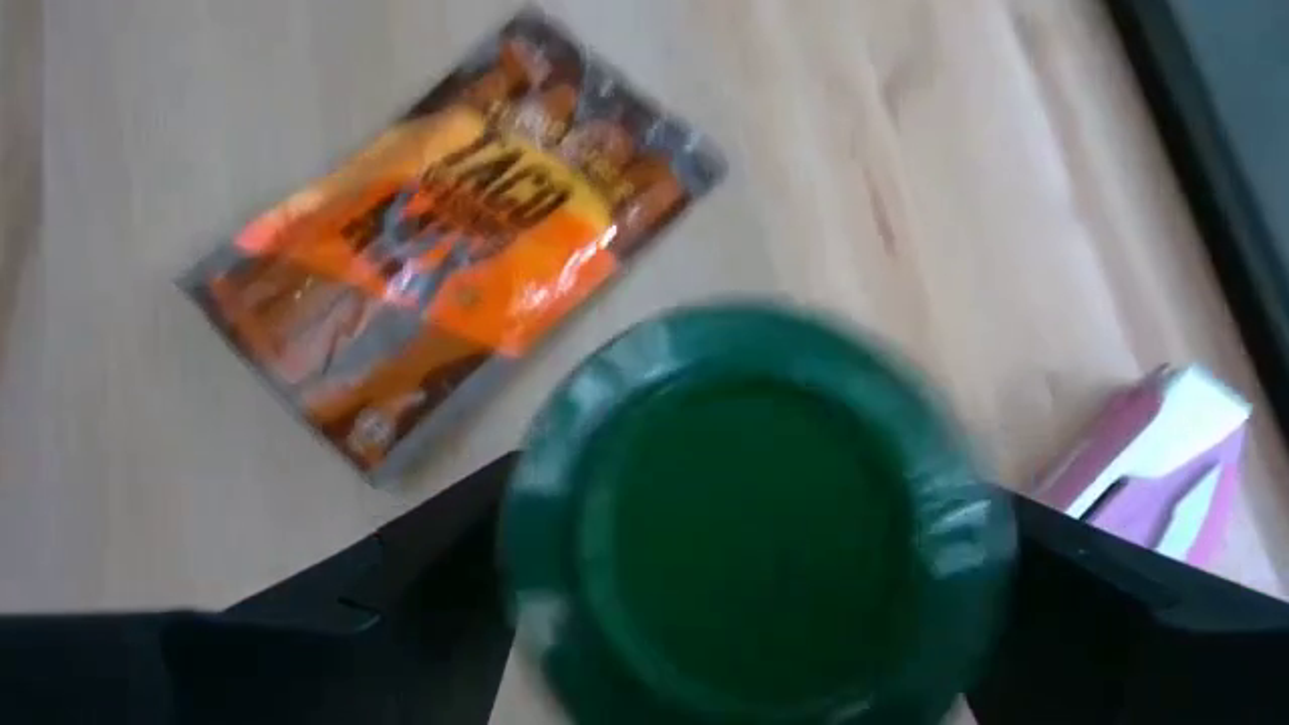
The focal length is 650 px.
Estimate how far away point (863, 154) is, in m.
0.35
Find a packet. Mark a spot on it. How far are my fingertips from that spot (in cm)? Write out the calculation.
Where the fingertips would meet: pixel (718, 477), depth ≈ 10.9 cm
Packet: pixel (395, 282), depth ≈ 15.8 cm
Ahead = object depth − fingertip depth = 15.8 − 10.9 = 4.9 cm
Right of the fingertips ≈ -7.4 cm
Down from the fingertips ≈ -3.9 cm
Distance = √(ahead² + right² + down²) = √(4.9² + (-7.4)² + (-3.9)²) = 9.7 cm
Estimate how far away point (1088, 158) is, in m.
0.35
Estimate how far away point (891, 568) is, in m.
0.07
